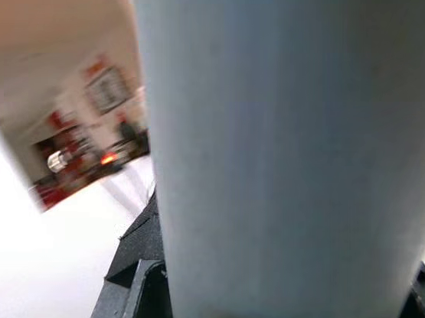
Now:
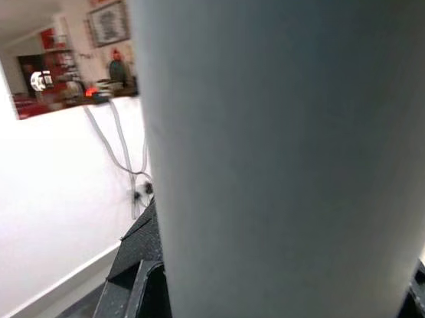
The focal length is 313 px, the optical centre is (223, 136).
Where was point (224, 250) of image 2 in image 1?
out of view
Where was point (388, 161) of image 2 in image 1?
out of view
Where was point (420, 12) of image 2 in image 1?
out of view
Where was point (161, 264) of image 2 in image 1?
on the gripper
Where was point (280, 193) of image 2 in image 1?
out of view
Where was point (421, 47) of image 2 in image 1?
out of view
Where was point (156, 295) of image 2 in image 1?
on the gripper
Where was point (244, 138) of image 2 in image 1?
out of view
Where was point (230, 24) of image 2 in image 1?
out of view
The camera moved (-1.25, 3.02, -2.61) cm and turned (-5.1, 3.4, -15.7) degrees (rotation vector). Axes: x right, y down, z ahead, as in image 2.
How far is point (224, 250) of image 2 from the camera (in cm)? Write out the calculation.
Match in image 1: out of view, so can't triangulate
Depth: about 5.5 cm
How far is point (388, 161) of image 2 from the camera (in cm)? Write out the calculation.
Match in image 1: out of view, so can't triangulate
Depth: about 4.7 cm
